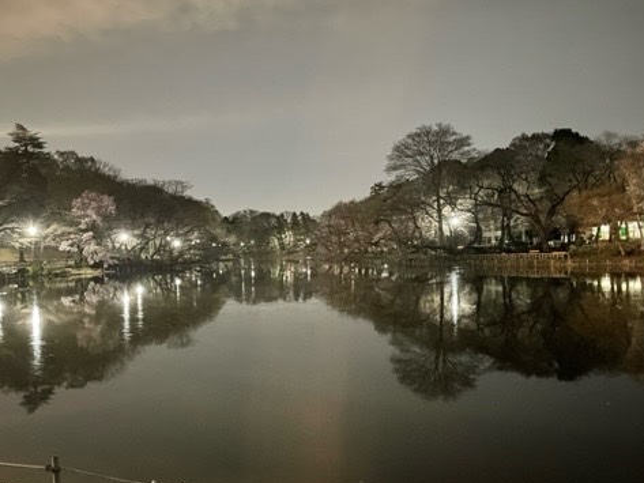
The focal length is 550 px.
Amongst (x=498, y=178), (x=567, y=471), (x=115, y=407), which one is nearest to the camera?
(x=567, y=471)

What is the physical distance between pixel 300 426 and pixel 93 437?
10.9 ft

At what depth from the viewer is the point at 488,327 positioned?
18571 millimetres

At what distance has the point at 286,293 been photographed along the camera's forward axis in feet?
113

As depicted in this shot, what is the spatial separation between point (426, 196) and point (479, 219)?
1341cm

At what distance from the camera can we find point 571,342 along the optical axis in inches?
609

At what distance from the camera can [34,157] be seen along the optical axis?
67.0 meters

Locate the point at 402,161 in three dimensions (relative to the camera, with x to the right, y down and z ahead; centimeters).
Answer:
(818, -812, 5654)

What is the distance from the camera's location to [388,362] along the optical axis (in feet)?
45.0

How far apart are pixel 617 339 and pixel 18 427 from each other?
48.6 ft

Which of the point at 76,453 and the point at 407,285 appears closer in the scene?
the point at 76,453

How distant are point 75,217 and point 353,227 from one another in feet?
110

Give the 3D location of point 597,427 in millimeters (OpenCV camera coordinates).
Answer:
(4344, 2946, 8527)

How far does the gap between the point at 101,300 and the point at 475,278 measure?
25.9 m

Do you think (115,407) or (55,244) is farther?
(55,244)

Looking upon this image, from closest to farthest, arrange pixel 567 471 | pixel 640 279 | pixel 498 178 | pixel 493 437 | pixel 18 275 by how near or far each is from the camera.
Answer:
pixel 567 471, pixel 493 437, pixel 640 279, pixel 18 275, pixel 498 178

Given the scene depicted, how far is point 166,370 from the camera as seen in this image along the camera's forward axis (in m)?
13.2

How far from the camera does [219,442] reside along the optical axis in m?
8.24

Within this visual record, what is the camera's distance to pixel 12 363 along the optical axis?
1420 cm

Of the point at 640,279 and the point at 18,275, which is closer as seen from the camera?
the point at 640,279

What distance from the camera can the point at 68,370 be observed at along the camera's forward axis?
1340cm

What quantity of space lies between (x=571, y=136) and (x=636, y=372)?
5314cm

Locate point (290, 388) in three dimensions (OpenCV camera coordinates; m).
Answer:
(-0.66, 3.09, 11.43)
